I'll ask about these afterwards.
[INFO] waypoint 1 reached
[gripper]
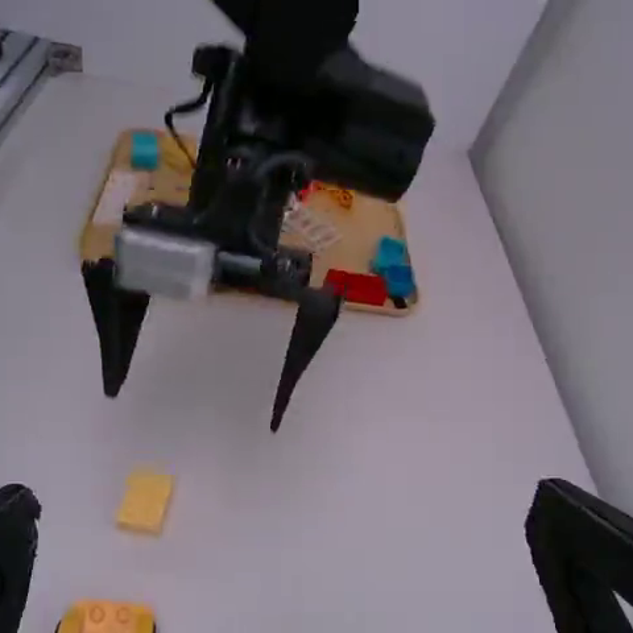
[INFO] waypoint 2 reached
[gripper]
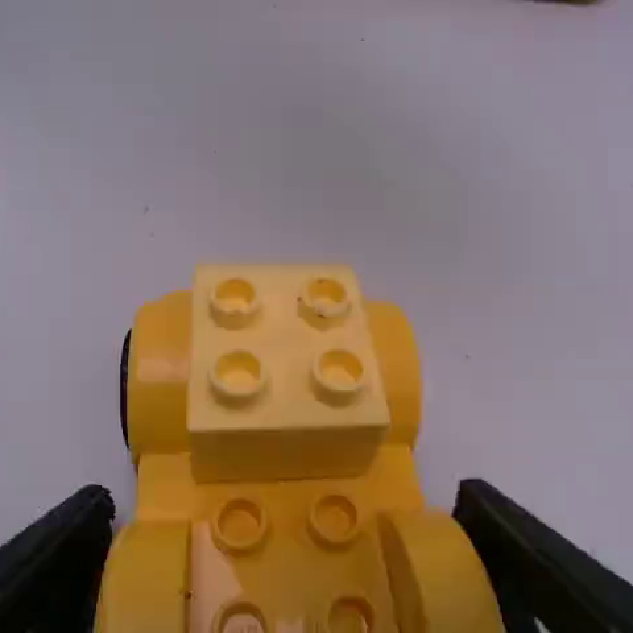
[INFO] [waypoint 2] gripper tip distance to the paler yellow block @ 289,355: 3.0 cm
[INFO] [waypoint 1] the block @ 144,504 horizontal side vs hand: left
